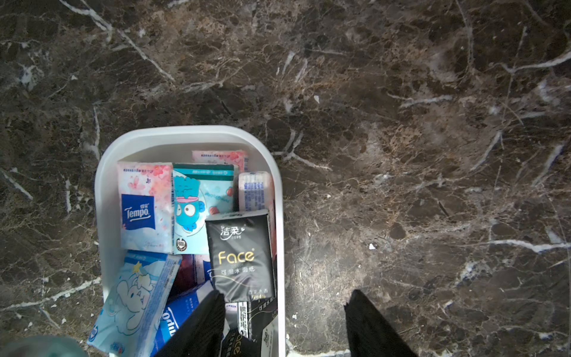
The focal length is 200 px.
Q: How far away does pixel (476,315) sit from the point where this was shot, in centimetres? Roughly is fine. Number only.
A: 21
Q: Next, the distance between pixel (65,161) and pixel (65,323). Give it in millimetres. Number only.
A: 202
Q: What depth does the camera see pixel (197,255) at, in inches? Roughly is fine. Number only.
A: 8
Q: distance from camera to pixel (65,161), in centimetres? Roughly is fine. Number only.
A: 25
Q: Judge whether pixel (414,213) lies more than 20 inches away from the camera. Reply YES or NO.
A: NO
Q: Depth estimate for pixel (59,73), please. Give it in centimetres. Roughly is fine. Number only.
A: 24
